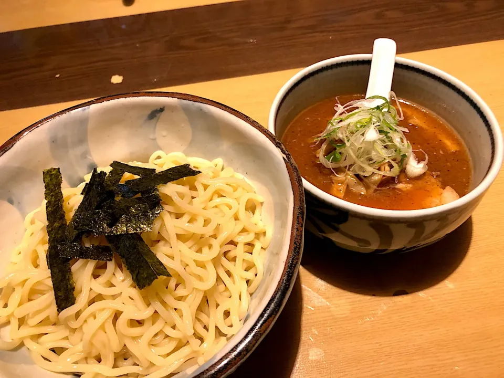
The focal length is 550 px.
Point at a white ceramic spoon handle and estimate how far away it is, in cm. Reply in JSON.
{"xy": [381, 70], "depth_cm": 38.9}
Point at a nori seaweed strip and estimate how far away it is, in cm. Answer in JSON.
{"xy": [56, 237], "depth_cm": 31.6}
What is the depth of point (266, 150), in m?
0.336
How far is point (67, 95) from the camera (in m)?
0.498
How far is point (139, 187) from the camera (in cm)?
33.0
